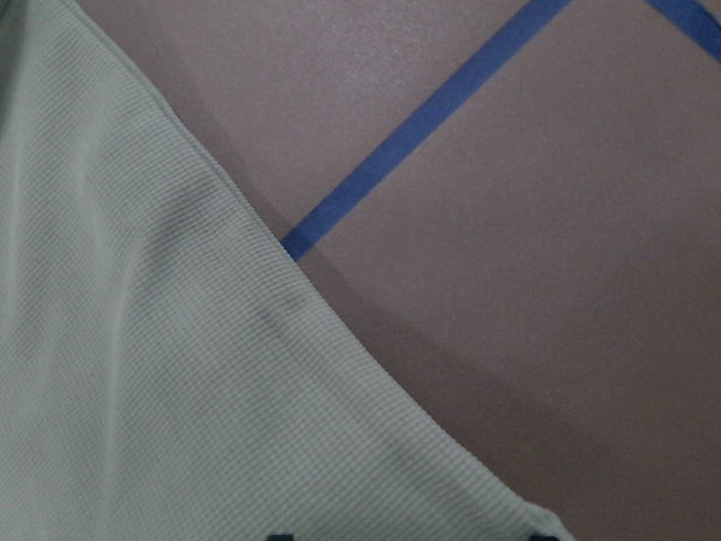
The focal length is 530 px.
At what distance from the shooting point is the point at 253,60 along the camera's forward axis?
20.6 centimetres

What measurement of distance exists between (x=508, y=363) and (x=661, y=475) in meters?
0.05

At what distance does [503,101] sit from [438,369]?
93mm

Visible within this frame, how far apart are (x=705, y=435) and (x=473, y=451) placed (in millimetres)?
68

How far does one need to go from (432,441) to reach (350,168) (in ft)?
0.32

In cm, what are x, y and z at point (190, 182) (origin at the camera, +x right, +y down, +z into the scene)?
(-6.2, -3.2, 19.5)

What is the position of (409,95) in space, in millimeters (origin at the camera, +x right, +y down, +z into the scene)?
(17, -62, 188)

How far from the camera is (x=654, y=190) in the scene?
165 mm

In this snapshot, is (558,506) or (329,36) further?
(329,36)

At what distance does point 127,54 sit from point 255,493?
18.0 cm

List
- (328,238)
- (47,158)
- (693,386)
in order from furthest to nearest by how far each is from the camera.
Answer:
(47,158) > (328,238) > (693,386)

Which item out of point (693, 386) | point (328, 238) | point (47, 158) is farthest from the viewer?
point (47, 158)

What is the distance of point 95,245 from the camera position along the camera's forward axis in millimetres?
202

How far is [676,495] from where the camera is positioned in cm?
15.6

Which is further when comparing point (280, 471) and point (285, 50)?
point (285, 50)

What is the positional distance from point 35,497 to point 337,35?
0.21 metres

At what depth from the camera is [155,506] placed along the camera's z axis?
0.18 meters

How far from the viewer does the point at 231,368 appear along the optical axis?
6.99 inches

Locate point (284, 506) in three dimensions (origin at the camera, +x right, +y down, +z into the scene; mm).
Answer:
(-23, 72, 164)

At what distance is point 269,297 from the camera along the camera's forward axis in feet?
0.60

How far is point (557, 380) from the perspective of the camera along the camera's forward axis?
0.548 ft

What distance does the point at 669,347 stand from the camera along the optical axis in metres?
0.16
